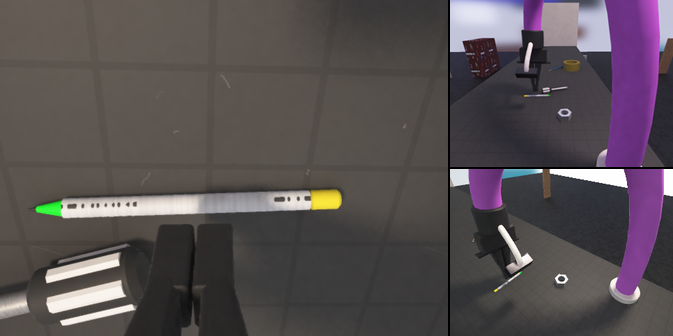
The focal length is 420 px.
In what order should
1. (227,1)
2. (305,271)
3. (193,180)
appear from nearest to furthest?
(227,1) < (193,180) < (305,271)

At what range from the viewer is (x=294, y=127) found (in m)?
0.14

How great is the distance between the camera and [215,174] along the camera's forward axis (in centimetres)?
15.1

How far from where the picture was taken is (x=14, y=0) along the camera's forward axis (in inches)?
4.68

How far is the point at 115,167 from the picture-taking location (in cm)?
14.8

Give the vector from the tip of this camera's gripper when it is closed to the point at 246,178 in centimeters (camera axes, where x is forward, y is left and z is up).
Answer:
(2.5, -1.6, 1.9)

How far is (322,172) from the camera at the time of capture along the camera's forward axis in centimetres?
15.2

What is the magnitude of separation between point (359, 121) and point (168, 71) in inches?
2.56

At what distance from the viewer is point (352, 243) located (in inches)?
6.71

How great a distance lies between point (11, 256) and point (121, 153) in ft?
0.22

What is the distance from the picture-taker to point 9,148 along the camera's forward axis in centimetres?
14.2

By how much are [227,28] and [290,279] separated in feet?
0.35

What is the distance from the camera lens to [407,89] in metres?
0.14

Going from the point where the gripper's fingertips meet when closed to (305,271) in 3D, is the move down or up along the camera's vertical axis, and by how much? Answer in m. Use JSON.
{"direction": "down", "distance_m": 0.021}

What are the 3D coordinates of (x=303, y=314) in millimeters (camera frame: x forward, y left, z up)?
(191, -36, -66)

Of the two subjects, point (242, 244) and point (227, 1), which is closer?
point (227, 1)

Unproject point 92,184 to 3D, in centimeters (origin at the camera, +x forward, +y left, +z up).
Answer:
(15.1, 4.7, -0.6)

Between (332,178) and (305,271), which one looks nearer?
(332,178)

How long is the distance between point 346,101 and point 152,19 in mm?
66

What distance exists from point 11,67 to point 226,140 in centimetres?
7.0

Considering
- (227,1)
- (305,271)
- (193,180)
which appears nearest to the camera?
(227,1)

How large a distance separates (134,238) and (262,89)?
0.08 m

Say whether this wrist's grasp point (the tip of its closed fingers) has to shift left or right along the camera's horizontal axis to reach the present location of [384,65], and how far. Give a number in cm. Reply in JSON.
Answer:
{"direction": "right", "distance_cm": 5.9}

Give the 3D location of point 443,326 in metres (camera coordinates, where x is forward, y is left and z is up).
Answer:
(0.199, -0.103, -0.075)

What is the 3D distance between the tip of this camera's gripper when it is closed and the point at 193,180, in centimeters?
3.0

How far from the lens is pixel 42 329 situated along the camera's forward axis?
0.19 metres

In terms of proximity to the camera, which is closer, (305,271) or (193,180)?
(193,180)
